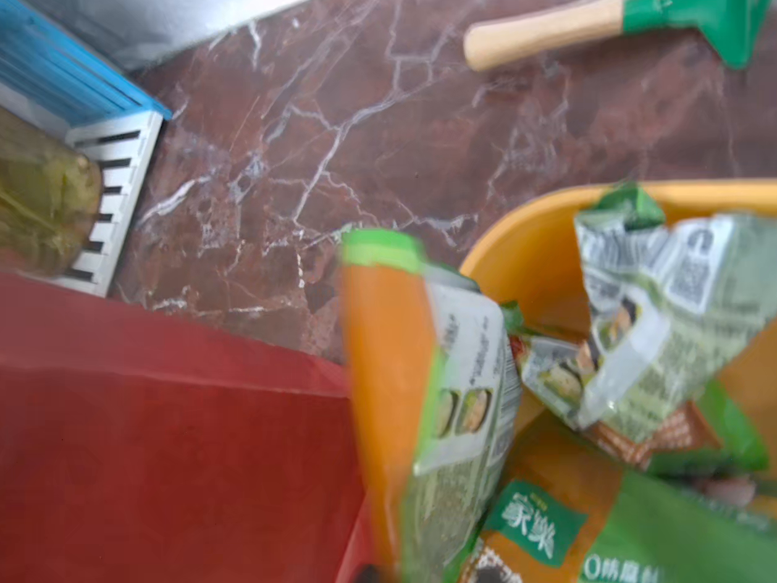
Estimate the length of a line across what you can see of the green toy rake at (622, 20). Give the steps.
True size ≈ 15.7 cm
Endpoints: (489, 21), (762, 19)
Size in pixels = √((762 − 489)² + (21 − 19)²) = 273 px
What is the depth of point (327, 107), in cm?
34.5
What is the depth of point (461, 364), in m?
0.08
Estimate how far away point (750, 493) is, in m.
0.13
